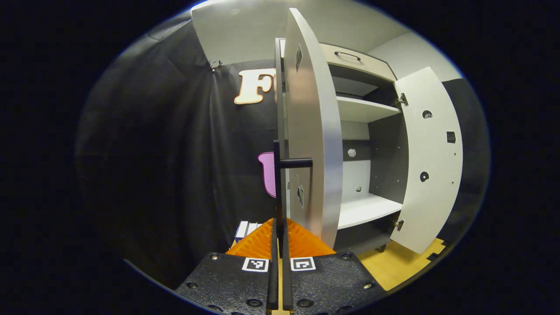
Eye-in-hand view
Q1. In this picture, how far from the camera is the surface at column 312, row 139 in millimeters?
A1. Somewhere near 129 mm.

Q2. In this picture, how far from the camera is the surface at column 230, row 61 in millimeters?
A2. Somewhere near 679 mm.

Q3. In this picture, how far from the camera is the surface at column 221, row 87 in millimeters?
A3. Somewhere near 691 mm.

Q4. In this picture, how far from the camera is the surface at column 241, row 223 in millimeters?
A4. Somewhere near 528 mm.

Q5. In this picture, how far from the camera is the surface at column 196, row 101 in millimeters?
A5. Somewhere near 578 mm.

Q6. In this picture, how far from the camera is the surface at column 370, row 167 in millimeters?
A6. Somewhere near 631 mm.

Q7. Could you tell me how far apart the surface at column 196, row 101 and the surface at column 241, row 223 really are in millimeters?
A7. They're about 711 mm apart.

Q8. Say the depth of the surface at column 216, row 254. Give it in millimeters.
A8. Maybe 61 mm.

